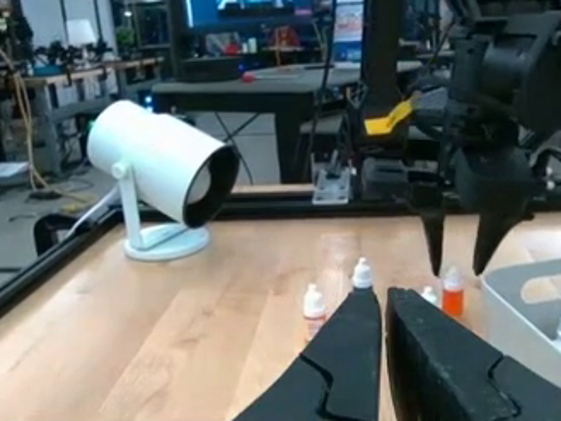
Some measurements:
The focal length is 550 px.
Q1. How far do the arm's fingertips sit from the tiny orange bottle @ <452, 295>?
A1. 15.7 in

